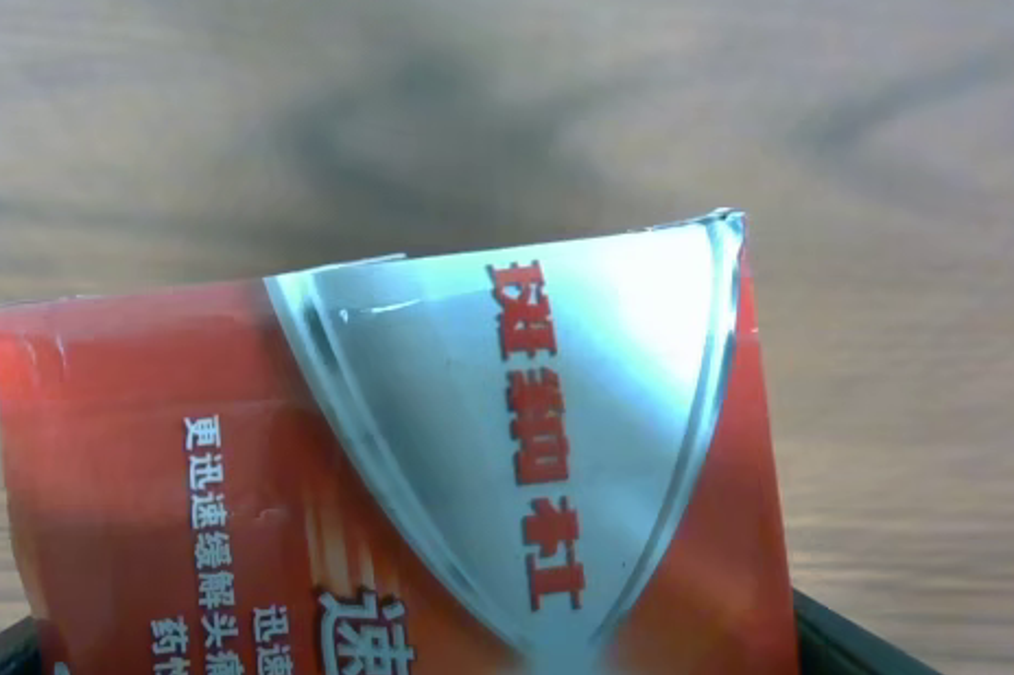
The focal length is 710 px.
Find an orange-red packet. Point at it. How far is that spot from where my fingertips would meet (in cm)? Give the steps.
Where the fingertips would meet: pixel (406, 626), depth ≈ 9.5 cm
Orange-red packet: pixel (396, 525), depth ≈ 7.4 cm
Forward = object depth - fingertip depth = 7.4 - 9.5 = -2.1 cm
Right of the fingertips ≈ -0.1 cm
Down from the fingertips ≈ -1.8 cm
Distance = √(forward² + right² + down²) = √((-2.1)² + (-0.1)² + (-1.8)²) = 2.8 cm
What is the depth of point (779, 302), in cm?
25.3
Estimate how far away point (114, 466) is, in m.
0.07
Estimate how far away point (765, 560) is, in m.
0.07
